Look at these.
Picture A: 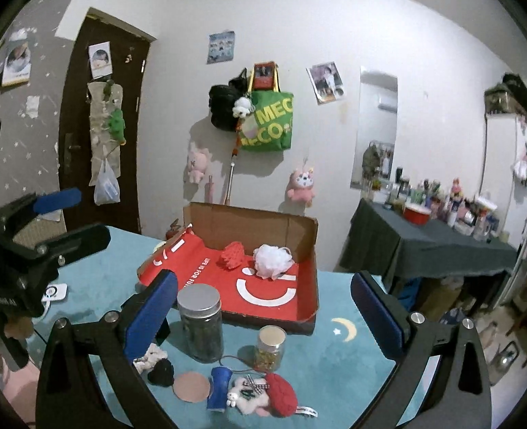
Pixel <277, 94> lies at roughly 1074mm from the camera.
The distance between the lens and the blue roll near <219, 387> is 205mm.
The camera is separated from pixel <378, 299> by 77mm.
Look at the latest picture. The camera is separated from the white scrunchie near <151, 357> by 220mm.
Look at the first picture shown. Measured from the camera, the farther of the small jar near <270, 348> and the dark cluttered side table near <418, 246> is the dark cluttered side table.
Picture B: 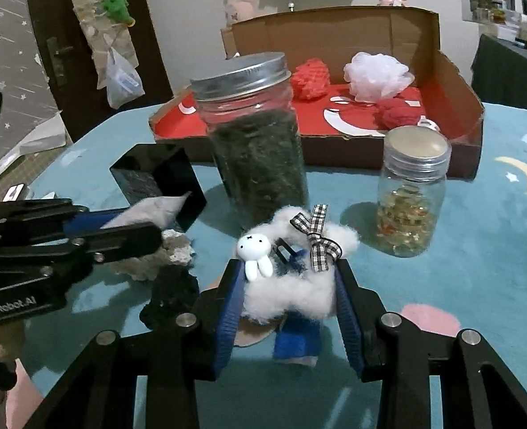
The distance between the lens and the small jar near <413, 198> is 135mm.
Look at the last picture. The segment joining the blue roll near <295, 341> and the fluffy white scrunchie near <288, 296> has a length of 38mm.
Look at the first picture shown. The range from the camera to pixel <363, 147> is 1233mm.
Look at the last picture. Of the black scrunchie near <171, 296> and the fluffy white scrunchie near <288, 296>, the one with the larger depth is the black scrunchie.
